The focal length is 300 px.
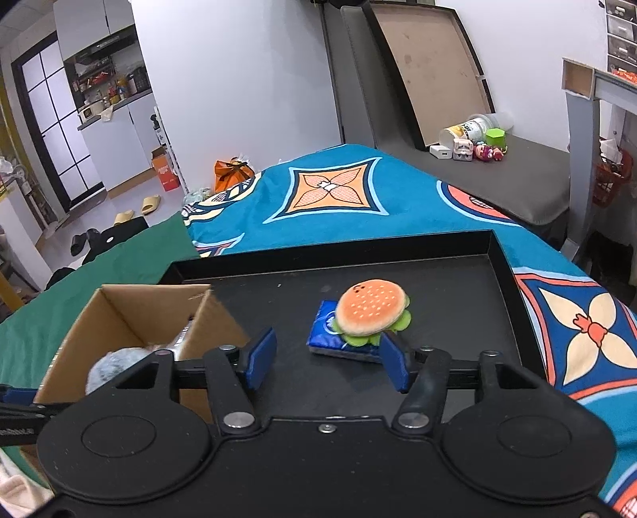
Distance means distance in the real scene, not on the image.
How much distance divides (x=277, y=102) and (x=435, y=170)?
3.718 feet

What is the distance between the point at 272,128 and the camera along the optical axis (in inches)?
56.48

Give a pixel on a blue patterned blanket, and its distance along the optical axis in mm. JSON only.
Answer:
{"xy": [339, 191], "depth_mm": 472}

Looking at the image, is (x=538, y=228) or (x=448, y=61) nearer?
(x=538, y=228)

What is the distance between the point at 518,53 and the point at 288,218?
30.14 inches

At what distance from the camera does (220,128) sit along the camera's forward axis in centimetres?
132.8

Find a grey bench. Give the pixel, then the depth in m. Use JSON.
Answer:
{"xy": [518, 175], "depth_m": 0.495}

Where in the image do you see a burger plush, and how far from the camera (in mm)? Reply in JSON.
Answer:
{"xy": [372, 311], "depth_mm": 218}

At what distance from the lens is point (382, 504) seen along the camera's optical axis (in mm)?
35

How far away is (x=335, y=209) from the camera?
43.7 cm

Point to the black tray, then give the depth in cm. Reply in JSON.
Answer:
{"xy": [458, 303], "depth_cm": 26.5}

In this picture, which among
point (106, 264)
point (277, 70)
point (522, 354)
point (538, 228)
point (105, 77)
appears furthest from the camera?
point (105, 77)

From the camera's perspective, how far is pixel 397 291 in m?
0.230

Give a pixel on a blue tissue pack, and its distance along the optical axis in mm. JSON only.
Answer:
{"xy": [323, 331], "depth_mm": 251}

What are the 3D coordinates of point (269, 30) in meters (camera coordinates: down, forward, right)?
(-1.126, 1.101, -0.283)

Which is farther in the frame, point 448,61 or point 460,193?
point 448,61

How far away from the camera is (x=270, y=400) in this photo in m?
0.231

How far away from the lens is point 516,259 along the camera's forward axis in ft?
0.937

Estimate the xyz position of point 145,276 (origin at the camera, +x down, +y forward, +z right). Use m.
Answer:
(0.022, 0.411, -0.290)

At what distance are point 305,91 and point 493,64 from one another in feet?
3.350

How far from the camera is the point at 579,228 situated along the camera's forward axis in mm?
429

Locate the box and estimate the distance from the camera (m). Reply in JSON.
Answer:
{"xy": [120, 319], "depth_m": 0.256}

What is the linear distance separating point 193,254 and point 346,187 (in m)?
0.266
